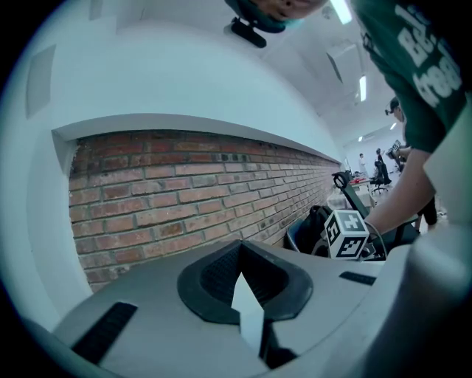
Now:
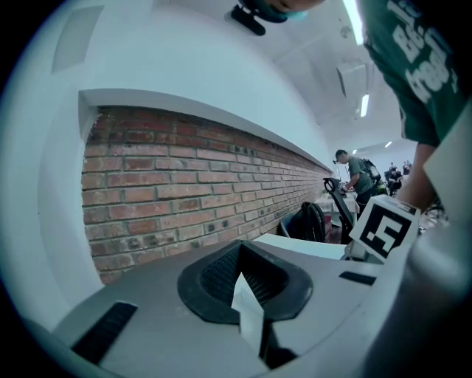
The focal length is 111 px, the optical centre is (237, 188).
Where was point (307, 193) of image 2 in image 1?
[316, 192]
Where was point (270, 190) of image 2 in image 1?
[271, 197]
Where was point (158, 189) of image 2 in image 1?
[136, 216]
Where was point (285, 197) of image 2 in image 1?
[290, 202]
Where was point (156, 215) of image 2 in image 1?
[139, 243]
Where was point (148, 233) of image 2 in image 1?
[134, 262]
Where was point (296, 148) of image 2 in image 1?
[297, 145]
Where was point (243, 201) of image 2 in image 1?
[238, 217]
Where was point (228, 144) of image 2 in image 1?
[213, 153]
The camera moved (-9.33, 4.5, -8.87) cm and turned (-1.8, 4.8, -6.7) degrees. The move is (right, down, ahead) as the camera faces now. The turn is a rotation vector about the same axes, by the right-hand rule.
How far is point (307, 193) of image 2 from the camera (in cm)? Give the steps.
In image 1: (316, 192)
Lens distortion: too large to triangulate
Estimated depth ≈ 137.0 cm
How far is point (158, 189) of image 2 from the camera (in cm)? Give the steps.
In image 1: (136, 216)
Lens distortion: too large to triangulate
Estimated depth ≈ 37.8 cm
